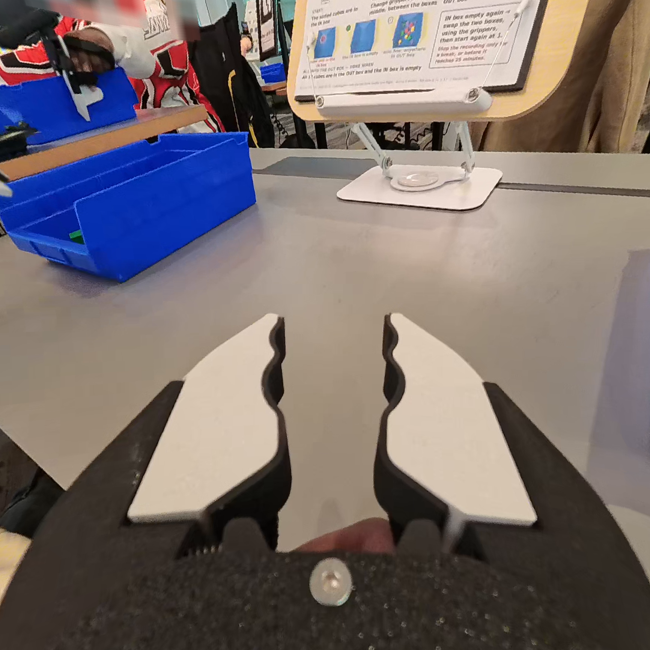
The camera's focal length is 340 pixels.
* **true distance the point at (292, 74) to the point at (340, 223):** 21 centimetres
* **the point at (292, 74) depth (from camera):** 50 centimetres
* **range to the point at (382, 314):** 32 centimetres
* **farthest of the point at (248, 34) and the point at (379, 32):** the point at (248, 34)
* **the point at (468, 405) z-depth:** 8 centimetres
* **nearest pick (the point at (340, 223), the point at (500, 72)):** the point at (500, 72)
